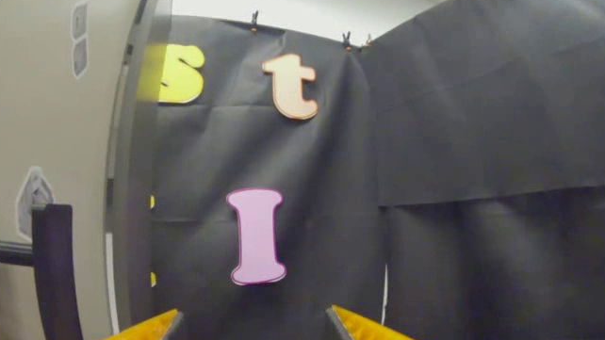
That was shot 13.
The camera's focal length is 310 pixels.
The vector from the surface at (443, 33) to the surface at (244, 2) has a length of 78.6 cm.
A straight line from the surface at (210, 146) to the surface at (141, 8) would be 56.7 cm long.
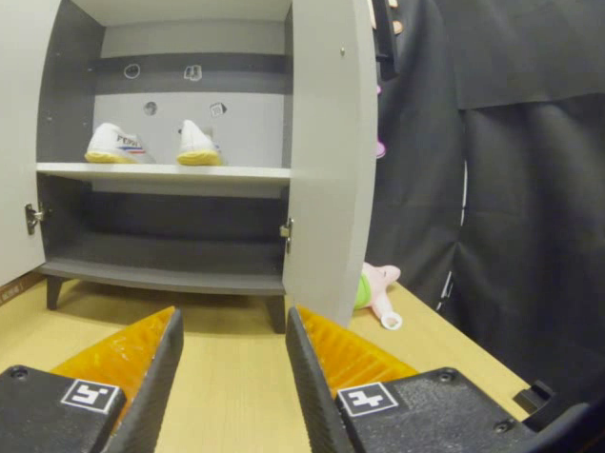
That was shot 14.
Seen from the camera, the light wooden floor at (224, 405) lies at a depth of 33.8 cm.
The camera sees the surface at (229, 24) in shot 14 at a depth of 60.3 cm.
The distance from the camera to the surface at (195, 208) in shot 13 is 78.9 cm.
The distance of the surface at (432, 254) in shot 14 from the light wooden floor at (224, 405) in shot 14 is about 104.8 cm.
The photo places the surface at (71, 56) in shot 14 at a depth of 41.4 cm.
